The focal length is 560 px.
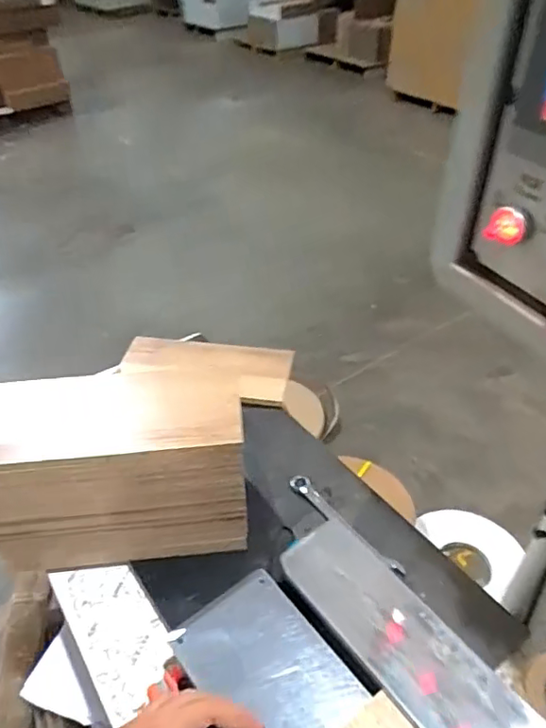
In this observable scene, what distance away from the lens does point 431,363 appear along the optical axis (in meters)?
2.26

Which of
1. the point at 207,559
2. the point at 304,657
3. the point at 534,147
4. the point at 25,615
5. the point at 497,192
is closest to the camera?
the point at 534,147

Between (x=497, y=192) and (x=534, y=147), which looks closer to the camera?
(x=534, y=147)

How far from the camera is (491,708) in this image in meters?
0.49

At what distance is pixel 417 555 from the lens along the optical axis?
0.73 metres

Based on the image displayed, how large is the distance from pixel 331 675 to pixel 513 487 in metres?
1.41

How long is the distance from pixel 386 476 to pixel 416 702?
127.3cm

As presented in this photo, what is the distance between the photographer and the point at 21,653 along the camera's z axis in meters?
1.12

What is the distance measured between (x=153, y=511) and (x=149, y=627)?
140 mm

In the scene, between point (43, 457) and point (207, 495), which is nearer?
point (43, 457)

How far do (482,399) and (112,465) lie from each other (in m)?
1.75

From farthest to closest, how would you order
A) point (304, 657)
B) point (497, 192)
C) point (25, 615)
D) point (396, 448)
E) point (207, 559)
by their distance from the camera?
point (396, 448) → point (25, 615) → point (207, 559) → point (304, 657) → point (497, 192)

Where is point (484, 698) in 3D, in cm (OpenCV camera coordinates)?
(18.7, 29.6, 50.0)

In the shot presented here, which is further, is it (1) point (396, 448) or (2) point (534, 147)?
(1) point (396, 448)

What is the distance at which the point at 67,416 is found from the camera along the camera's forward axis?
63.3 centimetres

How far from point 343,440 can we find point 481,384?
1.901 ft

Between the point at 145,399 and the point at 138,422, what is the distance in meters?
0.03

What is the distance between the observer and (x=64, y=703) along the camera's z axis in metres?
0.78

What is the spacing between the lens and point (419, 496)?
184.4cm

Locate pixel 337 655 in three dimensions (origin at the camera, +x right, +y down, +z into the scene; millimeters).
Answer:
(64, 286, 553)

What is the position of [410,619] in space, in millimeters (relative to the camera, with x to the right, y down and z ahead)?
(136, 253, 556)

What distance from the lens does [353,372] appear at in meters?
2.27

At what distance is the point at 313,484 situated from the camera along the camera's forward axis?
2.660ft
